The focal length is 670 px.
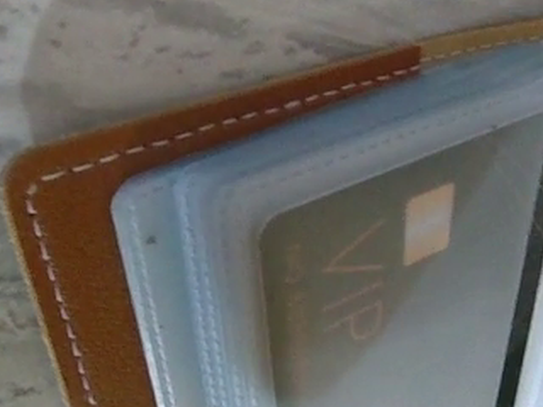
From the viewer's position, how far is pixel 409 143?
84mm

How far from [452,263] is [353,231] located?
0.023 m

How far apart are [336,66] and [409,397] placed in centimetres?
5.6

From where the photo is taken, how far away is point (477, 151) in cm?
9.2

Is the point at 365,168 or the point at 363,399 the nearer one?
the point at 365,168

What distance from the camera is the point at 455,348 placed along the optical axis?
110 millimetres

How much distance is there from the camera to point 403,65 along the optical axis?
92 millimetres

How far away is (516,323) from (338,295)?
4.8cm

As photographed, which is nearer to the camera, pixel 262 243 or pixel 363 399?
pixel 262 243

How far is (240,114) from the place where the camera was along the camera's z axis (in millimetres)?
81

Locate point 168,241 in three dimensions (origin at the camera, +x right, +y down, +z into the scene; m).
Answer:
(-0.012, 0.005, 0.078)

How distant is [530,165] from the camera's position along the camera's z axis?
0.101 metres

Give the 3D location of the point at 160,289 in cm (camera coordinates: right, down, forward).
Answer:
(-1.3, 1.0, 8.1)

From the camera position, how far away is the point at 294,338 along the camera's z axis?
3.45 inches

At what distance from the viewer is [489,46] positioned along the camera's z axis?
100 mm

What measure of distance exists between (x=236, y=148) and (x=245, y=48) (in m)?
0.013

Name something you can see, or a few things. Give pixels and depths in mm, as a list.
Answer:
- dark grey VIP card (384,321): 96 mm
